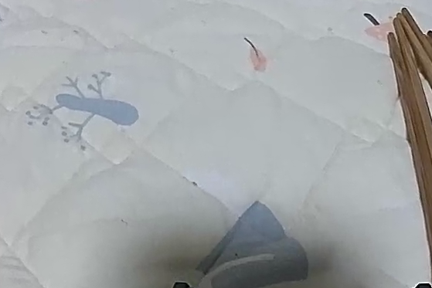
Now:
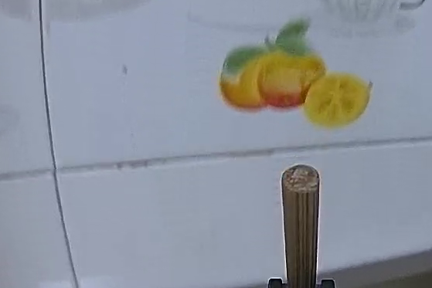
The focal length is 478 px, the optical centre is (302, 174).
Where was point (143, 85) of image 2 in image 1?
out of view
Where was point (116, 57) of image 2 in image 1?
out of view
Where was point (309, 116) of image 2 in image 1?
out of view
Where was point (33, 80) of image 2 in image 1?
out of view
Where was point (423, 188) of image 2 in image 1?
out of view
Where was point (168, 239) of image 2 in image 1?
out of view
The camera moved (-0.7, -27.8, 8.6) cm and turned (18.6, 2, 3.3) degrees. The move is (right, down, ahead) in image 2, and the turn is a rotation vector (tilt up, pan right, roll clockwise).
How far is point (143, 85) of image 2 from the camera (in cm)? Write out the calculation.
Same point in image 1: out of view, so can't triangulate
Estimated depth: about 24.9 cm
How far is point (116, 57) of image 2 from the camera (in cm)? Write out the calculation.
Same point in image 1: out of view, so can't triangulate
Estimated depth: about 23.5 cm
